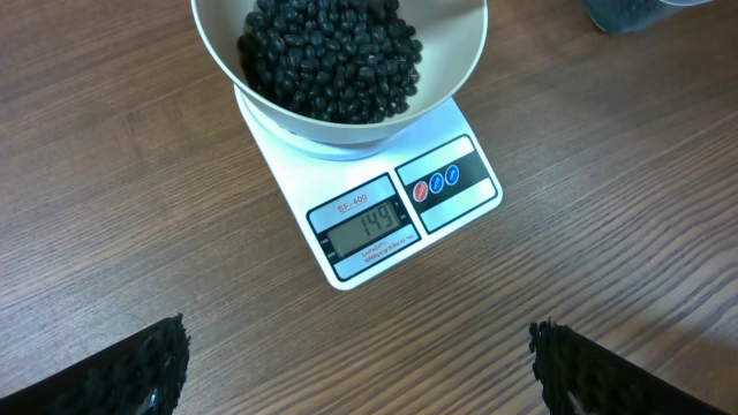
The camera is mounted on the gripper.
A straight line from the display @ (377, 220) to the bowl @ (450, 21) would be 14.6 centimetres long.
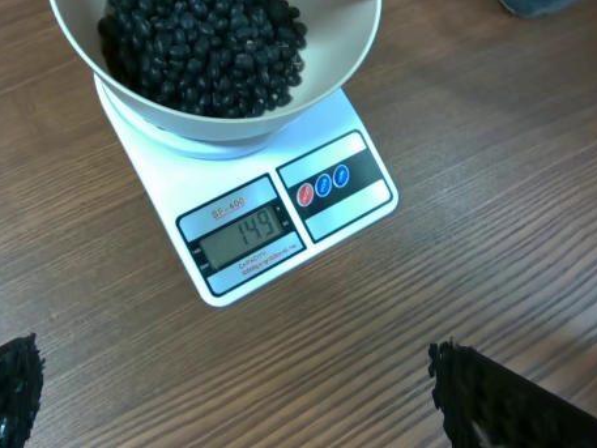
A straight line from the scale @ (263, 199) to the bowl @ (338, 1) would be 12.8 centimetres long.
